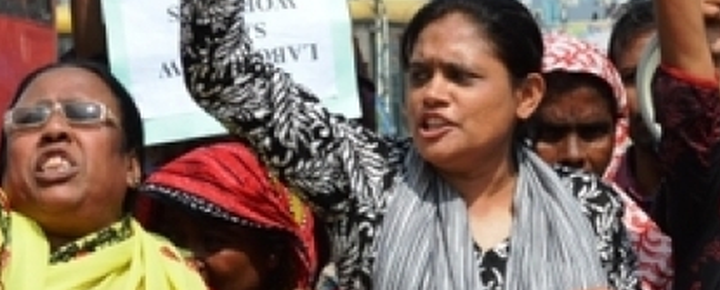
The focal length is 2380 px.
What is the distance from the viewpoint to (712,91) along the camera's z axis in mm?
3972

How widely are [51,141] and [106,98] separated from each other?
0.52 feet

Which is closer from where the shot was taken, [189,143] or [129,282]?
[129,282]

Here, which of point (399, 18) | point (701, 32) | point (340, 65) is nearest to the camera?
point (701, 32)

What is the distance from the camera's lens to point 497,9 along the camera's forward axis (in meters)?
4.19

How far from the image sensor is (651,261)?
4189 mm

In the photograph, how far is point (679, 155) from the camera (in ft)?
13.2

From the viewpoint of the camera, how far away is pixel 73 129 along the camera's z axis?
4.17 metres

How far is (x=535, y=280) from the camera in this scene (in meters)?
4.00

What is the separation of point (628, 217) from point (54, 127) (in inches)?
42.6

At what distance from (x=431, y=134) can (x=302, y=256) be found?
32.8 inches

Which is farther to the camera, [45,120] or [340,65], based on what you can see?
[340,65]

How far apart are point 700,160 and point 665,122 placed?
0.09 m

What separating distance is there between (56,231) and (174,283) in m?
0.22

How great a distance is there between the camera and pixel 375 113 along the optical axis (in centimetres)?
671

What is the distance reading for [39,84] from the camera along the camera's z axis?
4.24 m

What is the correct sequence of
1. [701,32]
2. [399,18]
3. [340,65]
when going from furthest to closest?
[399,18] > [340,65] > [701,32]

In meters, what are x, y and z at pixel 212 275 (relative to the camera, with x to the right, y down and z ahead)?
(-0.30, 0.26, 4.79)

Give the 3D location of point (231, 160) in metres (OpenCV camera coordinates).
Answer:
(-0.26, 0.03, 4.80)

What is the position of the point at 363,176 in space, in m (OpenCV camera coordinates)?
(0.01, 0.05, 4.10)

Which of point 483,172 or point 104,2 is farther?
point 104,2

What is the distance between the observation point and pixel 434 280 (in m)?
4.02

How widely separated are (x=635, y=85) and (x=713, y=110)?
1693mm
